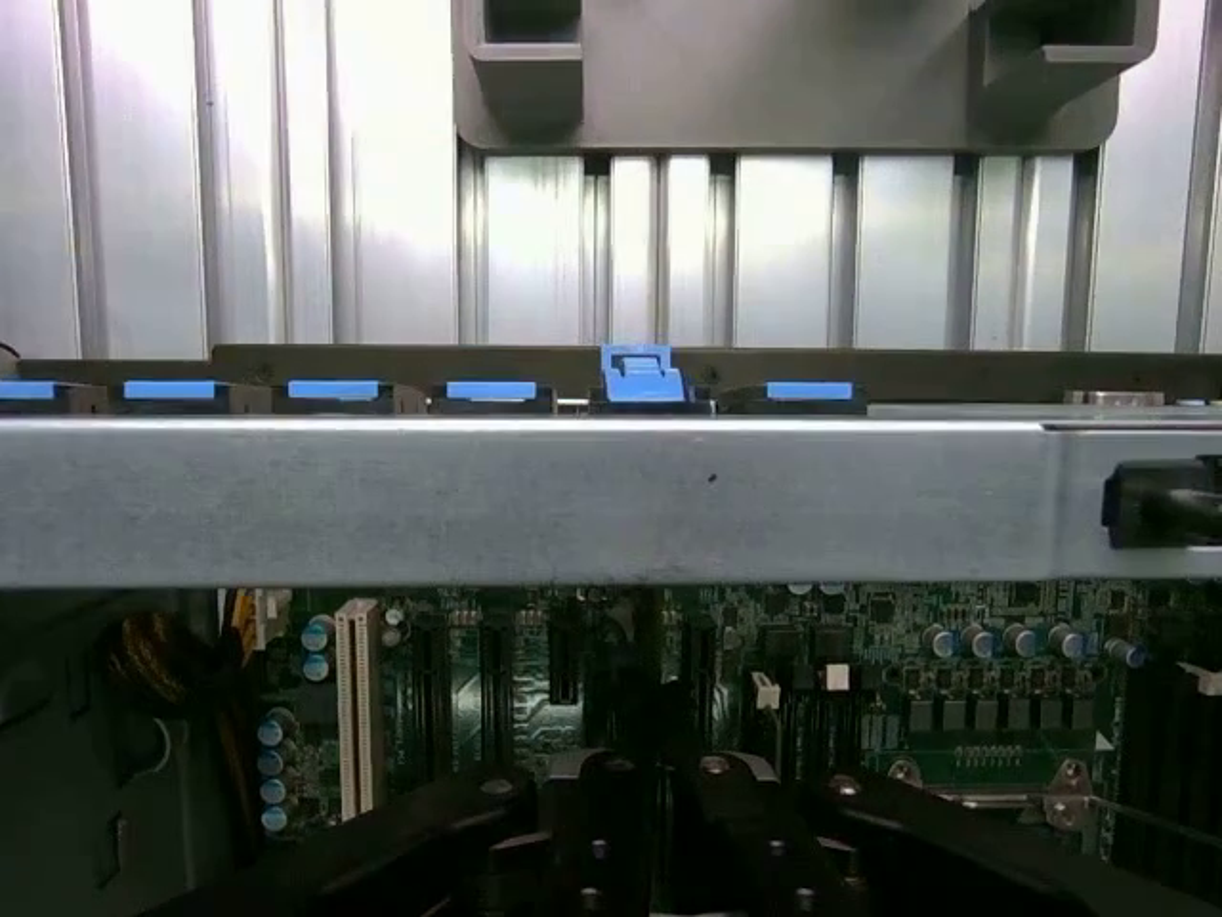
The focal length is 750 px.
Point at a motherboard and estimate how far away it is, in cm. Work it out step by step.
Position in the image: (965, 688)
Opposite edges: (261, 716), (1122, 702)
Apparent size = sqrt((1122 - 261)^2 + (716 - 702)^2) = 861 px
Actual size: about 27.6 cm
Distance = focal length * actual size / apparent size = 750 * 27.6 / 861 = 24.0 cm
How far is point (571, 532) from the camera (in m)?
0.077
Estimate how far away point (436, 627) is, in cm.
23.1
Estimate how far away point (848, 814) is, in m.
0.096
